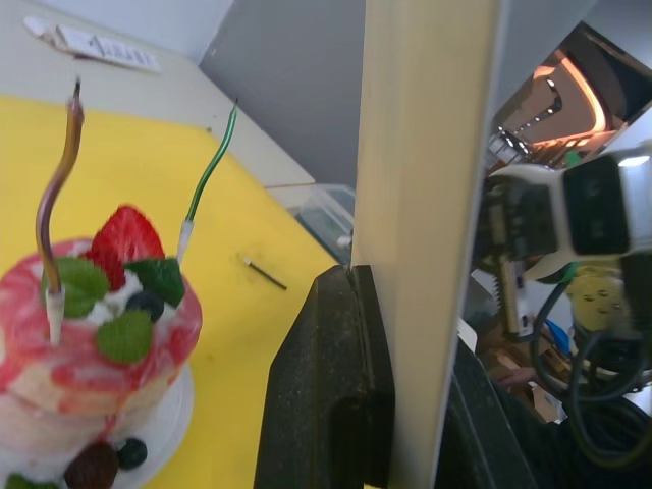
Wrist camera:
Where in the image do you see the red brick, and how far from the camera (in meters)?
This photo doesn't show any red brick.

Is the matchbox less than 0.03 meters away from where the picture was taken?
No

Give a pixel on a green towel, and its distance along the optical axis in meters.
I can't spot any green towel.

